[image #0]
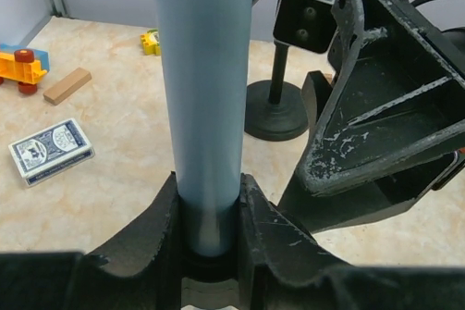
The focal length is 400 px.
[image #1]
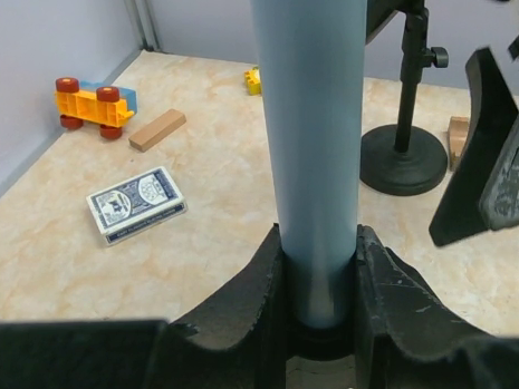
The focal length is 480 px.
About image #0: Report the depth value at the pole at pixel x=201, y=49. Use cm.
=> Depth: 7.7 cm.
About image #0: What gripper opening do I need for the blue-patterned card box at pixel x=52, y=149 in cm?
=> Something like 9.0 cm.
